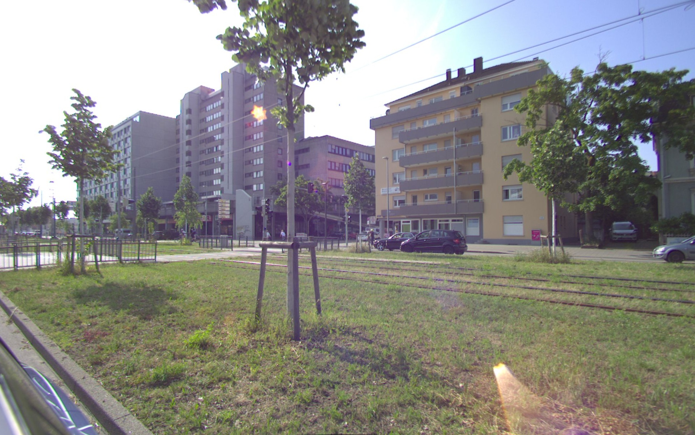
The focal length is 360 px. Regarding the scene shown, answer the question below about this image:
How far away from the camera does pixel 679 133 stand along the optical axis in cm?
2276

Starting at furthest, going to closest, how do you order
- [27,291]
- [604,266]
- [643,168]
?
[643,168] > [604,266] > [27,291]

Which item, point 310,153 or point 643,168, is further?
point 310,153

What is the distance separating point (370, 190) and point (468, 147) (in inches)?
718

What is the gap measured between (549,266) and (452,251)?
332 inches

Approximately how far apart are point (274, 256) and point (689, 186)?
3034 centimetres

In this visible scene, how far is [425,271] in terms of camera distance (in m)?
12.0

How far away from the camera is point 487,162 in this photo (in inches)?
1375

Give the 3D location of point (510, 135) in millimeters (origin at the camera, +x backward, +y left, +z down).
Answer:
(-33698, -15734, -7360)

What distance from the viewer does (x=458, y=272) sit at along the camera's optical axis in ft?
39.3

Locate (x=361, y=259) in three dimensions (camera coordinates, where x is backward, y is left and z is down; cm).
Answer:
(-1690, -89, 197)

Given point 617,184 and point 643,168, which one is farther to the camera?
point 617,184

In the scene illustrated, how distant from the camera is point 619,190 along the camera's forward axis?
86.0 ft

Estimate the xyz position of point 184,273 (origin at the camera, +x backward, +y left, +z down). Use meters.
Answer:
(-11.99, 5.22, 1.84)

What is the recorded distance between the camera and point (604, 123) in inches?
1050

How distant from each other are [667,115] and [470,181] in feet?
49.9

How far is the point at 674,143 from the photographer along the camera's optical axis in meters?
22.9

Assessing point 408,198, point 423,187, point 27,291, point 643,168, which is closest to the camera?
point 27,291

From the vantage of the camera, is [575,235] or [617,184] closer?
[617,184]

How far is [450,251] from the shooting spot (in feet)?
70.8

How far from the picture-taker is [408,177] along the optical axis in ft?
139

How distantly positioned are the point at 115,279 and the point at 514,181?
107 ft

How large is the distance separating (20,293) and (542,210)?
3436 cm
